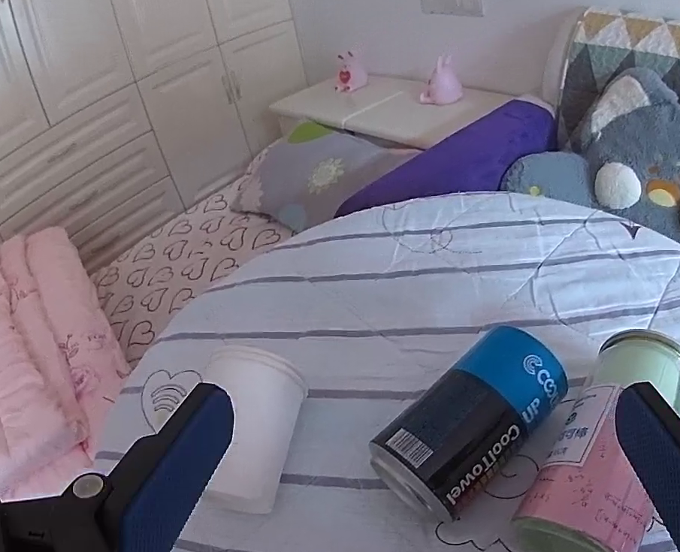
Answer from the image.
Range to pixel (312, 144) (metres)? 1.365
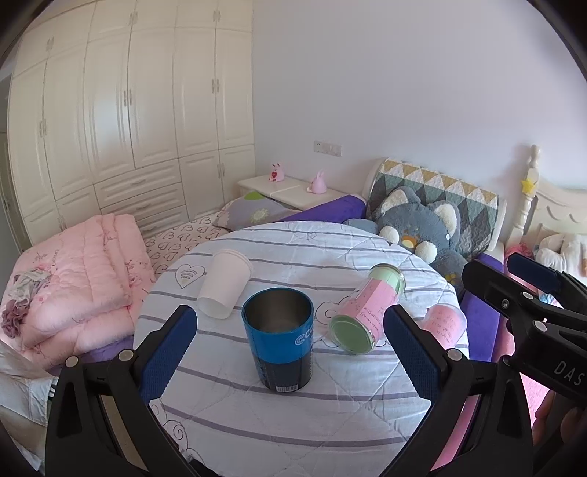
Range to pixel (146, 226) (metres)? 1.731
